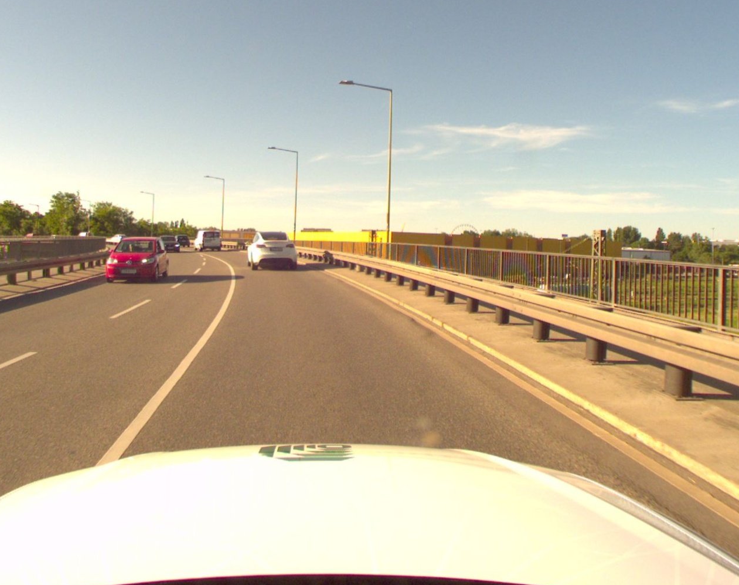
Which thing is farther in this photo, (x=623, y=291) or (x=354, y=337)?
(x=623, y=291)

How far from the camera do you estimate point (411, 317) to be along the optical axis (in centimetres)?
1019

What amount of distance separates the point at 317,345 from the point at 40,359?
11.3ft

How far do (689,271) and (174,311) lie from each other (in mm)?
8696

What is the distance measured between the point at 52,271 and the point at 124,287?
20.1 ft

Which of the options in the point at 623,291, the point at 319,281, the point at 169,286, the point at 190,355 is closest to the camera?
the point at 190,355

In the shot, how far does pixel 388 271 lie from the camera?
1718cm

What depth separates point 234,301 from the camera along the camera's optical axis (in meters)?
12.1

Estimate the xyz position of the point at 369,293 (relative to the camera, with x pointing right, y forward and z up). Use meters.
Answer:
(-0.09, 14.13, 0.02)

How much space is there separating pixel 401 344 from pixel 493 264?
9.36 m

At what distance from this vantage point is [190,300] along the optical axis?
12.3 m

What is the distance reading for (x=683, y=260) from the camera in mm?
9369

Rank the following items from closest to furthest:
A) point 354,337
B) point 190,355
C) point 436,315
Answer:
1. point 190,355
2. point 354,337
3. point 436,315

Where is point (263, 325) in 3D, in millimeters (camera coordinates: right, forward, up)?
(-1791, 9262, -523)

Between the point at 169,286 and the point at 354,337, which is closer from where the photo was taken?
the point at 354,337

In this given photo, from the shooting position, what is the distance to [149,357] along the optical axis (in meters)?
6.74

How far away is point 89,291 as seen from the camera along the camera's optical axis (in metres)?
14.0

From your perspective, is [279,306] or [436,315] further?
[279,306]

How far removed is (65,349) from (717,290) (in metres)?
9.04

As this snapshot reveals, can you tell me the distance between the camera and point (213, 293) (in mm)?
13917

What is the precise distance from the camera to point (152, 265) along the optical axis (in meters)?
18.2

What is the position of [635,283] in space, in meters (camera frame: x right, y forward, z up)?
(4.49, 10.54, 0.22)

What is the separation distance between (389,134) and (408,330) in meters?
20.4
